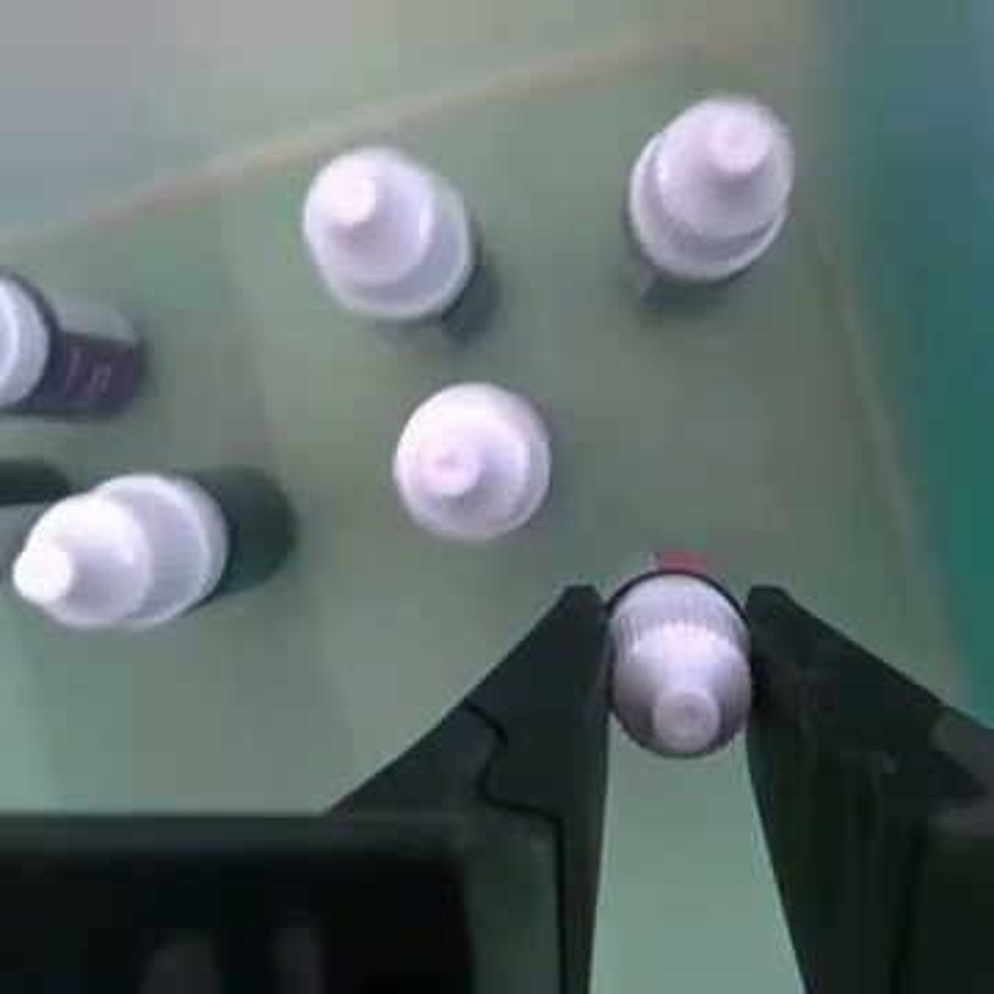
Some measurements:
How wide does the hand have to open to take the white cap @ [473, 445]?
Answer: 1.7 centimetres
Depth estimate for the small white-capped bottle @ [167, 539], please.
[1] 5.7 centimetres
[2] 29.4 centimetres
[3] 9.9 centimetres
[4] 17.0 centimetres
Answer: 3
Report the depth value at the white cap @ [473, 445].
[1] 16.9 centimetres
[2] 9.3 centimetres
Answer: 2
